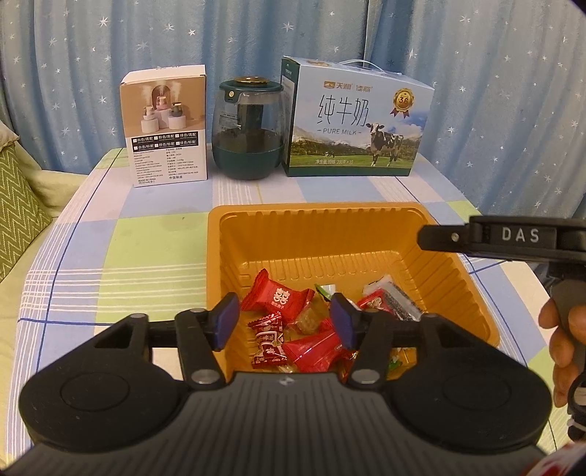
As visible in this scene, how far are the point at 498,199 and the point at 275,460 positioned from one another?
118.4cm

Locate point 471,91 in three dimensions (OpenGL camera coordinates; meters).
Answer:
(0.520, 0.394, -0.561)

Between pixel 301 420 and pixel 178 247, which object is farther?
pixel 178 247

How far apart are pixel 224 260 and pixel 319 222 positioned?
0.119 metres

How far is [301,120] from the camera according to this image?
425 mm

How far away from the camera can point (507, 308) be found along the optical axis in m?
0.303

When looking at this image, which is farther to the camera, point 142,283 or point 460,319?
point 142,283

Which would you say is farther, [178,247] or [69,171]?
[69,171]

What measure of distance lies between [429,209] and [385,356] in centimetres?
47.1

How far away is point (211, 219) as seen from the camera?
0.911 ft

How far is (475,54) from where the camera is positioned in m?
0.486

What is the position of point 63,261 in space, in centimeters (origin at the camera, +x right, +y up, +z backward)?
(-30.6, -4.0, -28.3)

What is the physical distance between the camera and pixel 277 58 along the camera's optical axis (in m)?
0.633

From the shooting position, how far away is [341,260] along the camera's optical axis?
1.127 feet

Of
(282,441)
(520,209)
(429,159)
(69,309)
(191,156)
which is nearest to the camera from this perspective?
(282,441)

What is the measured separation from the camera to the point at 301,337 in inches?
9.80

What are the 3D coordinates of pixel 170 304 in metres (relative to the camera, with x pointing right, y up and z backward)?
(-0.126, -0.079, -0.273)

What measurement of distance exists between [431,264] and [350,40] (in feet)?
1.639

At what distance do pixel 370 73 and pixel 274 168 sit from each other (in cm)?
24.2

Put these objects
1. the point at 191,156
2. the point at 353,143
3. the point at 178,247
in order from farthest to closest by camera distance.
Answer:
1. the point at 353,143
2. the point at 191,156
3. the point at 178,247

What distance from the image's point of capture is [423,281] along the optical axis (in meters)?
0.312

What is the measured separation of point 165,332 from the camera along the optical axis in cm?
8.8

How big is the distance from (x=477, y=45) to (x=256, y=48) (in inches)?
23.99
